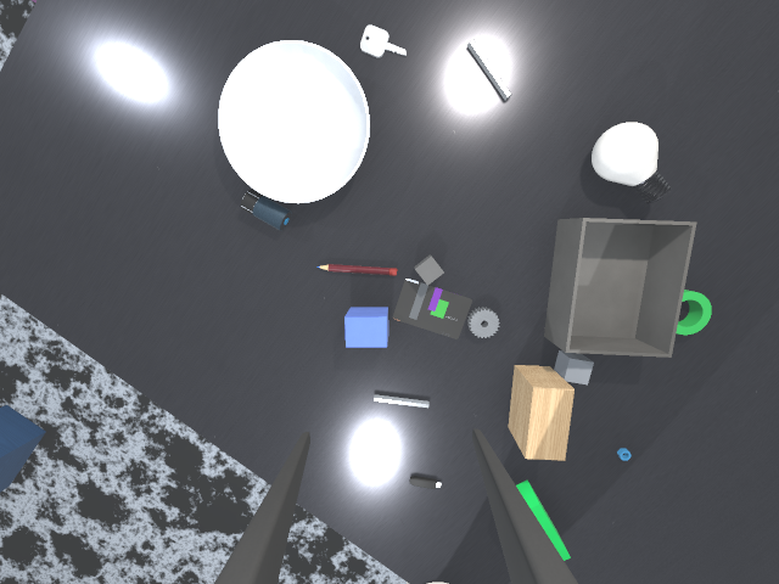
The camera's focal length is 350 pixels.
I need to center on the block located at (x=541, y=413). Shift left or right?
right
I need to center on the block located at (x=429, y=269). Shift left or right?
right
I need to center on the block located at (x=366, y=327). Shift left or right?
left
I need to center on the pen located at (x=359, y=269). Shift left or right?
left
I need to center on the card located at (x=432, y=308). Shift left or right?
right
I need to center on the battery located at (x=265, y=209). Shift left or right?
left
